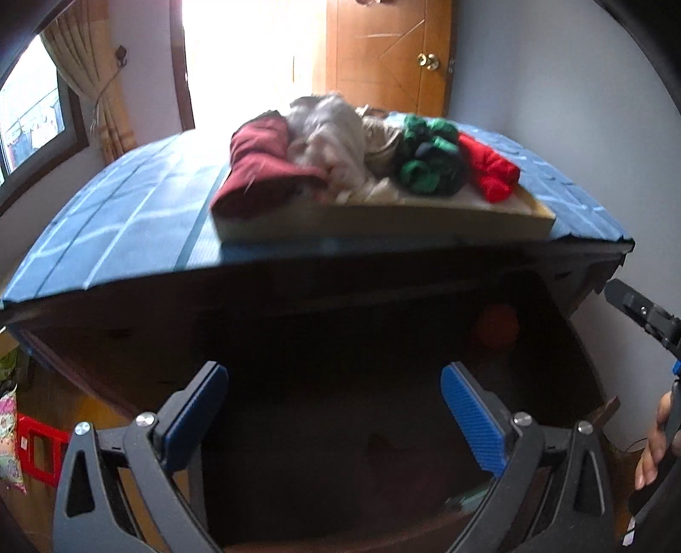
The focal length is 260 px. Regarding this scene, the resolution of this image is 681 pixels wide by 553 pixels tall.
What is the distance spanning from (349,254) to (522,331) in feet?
0.958

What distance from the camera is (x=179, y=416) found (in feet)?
0.210

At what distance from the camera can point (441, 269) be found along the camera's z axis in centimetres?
21.0

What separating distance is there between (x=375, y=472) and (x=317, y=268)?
0.187 meters

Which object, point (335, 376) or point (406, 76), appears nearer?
point (335, 376)

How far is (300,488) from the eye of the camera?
0.168m

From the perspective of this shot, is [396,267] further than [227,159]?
No

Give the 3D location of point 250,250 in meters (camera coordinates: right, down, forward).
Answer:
(-0.063, -0.018, 0.174)

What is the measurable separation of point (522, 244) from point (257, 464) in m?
0.322

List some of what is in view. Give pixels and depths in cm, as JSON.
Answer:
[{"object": "bench", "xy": [128, 230], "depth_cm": 19.9}, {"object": "bright red roll", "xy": [490, 170], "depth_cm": 24.3}]

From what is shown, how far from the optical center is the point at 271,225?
0.173m

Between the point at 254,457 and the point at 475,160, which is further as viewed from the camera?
the point at 475,160

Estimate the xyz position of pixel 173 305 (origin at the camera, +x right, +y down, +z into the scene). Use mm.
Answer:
(-132, 21, 175)

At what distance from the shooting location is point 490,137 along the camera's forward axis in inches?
22.61

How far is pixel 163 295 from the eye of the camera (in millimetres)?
167

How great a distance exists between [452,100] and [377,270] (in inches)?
39.59

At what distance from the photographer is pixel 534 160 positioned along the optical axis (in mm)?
483

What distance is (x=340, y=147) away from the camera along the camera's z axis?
0.188 m
